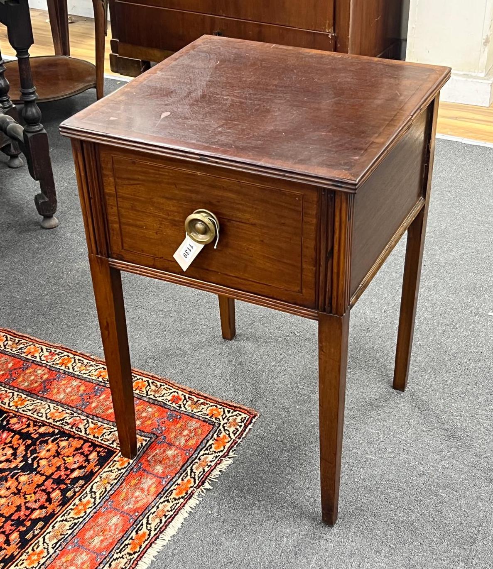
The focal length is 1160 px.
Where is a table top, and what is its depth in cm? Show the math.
Position in the image: (265, 110)
Endpoints: (60, 127), (428, 104)
Size in pixels = sqrt((428 - 60)^2 + (127 - 104)^2) = 369 px
Real size ≈ 58.4 cm
Distance = focal length * real size / size in pixels = 1160 * 58.4 / 369 = 183.6 cm
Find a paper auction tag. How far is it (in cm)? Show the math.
Position in the image: (187, 252)
Endpoints: (179, 265), (194, 241)
Size in pixels = sqrt((194 - 179)^2 + (265 - 241)^2) = 28 px
Real size ≈ 4.4 cm
Distance = focal length * real size / size in pixels = 1160 * 4.4 / 28 = 182.3 cm
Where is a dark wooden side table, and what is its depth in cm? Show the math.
Position in the image: (265, 196)
Endpoints: (84, 213), (429, 179)
Size in pixels = sqrt((429 - 84)^2 + (213 - 179)^2) = 347 px
Real size ≈ 54.1 cm
Distance = focal length * real size / size in pixels = 1160 * 54.1 / 347 = 180.9 cm
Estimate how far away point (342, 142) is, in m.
1.739
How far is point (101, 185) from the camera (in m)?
1.831
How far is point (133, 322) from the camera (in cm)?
261.1
